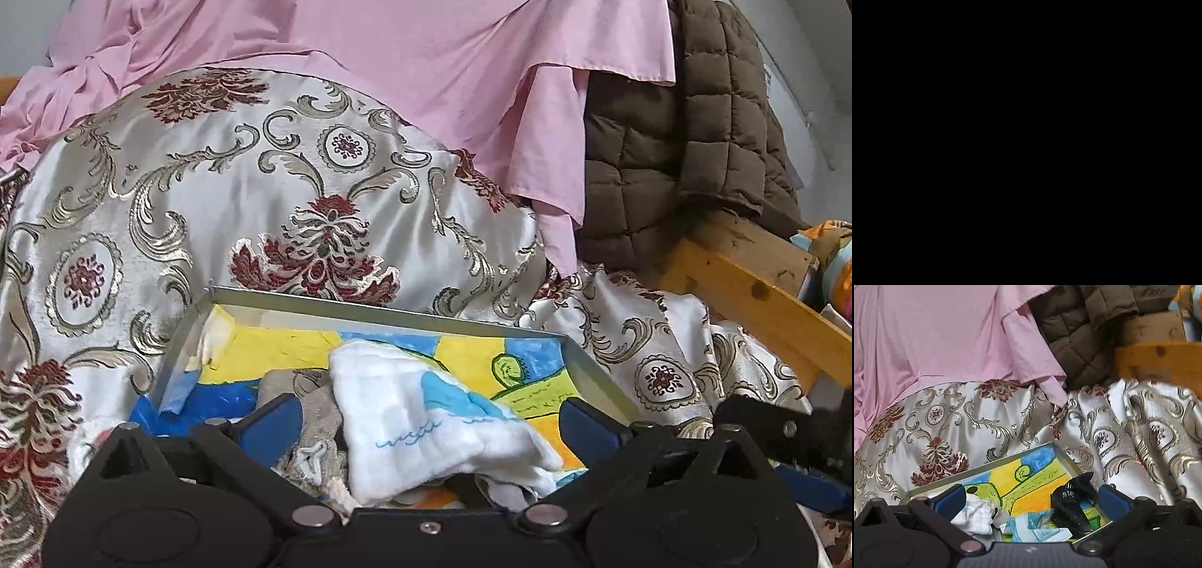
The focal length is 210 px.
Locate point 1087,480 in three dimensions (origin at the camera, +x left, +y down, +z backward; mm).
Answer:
(-74, 68, -248)

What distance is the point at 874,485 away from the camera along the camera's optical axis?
0.367 metres

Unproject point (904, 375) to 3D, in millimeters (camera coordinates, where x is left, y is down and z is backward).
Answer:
(541, -230, -774)

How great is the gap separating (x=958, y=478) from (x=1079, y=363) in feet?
1.383

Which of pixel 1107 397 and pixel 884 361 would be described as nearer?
pixel 1107 397

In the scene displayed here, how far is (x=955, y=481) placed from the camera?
39.5 centimetres

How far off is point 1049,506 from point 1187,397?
0.266 m

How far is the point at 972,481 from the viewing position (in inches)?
15.41

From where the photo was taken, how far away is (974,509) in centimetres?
23.4

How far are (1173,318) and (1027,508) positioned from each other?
0.461 metres

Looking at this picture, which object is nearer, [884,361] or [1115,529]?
[1115,529]

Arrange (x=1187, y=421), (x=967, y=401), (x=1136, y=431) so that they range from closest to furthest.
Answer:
(x=1187, y=421)
(x=1136, y=431)
(x=967, y=401)

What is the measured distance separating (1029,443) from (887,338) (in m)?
0.831

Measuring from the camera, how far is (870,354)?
71.3cm

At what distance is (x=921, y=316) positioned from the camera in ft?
2.406

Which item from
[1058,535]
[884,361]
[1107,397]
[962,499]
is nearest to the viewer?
[962,499]

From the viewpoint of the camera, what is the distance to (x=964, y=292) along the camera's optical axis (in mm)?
747

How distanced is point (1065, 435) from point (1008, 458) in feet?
0.519

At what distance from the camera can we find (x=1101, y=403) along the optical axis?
1.289 feet

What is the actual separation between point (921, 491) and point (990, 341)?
64.4 cm

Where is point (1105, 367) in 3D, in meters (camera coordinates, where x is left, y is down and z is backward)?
(-0.209, -0.162, -0.518)

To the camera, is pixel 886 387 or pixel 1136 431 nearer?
pixel 1136 431

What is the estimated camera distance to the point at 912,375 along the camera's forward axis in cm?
75.8
